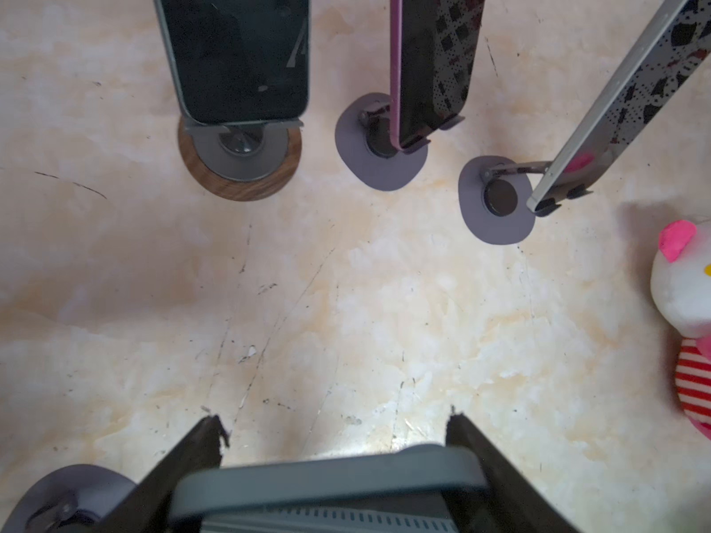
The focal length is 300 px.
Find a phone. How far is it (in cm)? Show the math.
Location: (236, 45)
Edges: (169, 62), (308, 62)
Span in the image = 308 − 169 = 139 px
Actual span ≈ 7.0 cm
Depth = focal length × actual span / span in the image = 300 × 7.0 / 139 = 15.1 cm
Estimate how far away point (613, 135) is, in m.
0.18
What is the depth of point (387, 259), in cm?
25.6
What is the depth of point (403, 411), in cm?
24.1
